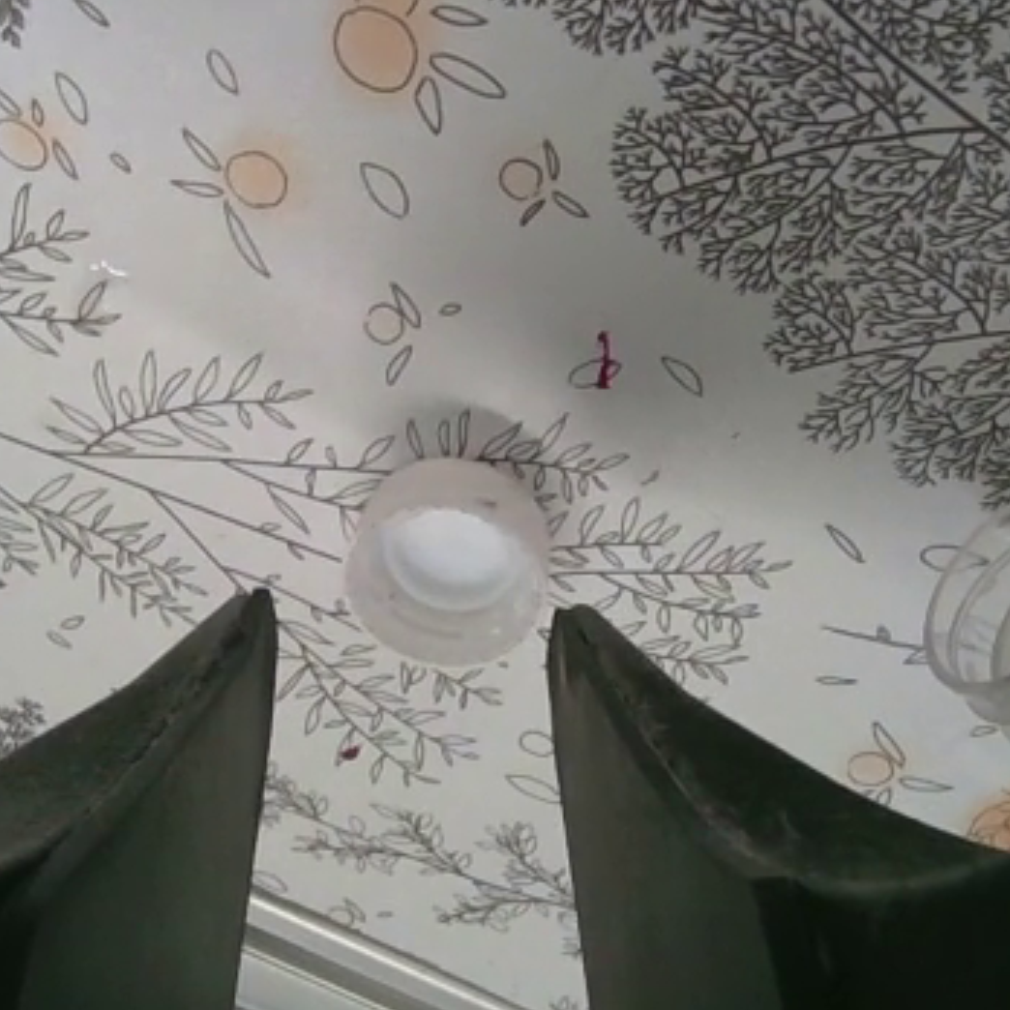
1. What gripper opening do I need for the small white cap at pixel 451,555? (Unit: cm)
About 2.9 cm
